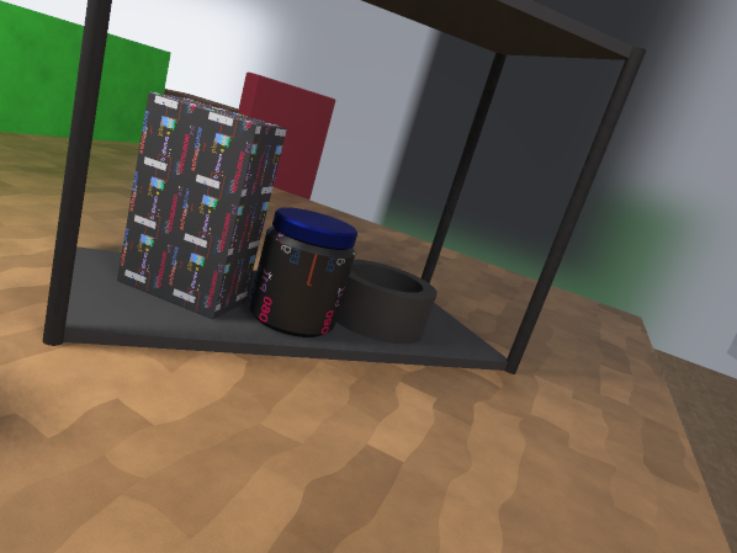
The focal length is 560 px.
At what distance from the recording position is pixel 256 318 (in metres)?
0.494

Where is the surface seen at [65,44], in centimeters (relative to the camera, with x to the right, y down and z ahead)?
(-58.5, -44.8, 106.1)

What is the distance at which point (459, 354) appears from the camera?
22.32 inches

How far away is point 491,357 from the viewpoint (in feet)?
1.916

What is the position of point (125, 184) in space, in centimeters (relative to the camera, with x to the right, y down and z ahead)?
(-39.2, -14.9, 89.0)

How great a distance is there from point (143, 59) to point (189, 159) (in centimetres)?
96.6

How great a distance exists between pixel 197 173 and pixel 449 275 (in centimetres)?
55.7

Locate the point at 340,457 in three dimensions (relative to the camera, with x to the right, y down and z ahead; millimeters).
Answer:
(-18, 115, 356)

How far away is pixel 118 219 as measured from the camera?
697mm

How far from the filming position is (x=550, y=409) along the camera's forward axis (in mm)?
528

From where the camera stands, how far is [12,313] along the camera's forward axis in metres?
0.402

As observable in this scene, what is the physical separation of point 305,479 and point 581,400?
34.8 centimetres

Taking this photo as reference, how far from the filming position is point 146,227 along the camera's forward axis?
0.471 metres

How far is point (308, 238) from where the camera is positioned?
1.517 ft

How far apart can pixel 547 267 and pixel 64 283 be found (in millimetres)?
421

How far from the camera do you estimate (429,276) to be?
28.79 inches

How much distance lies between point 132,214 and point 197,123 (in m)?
0.100
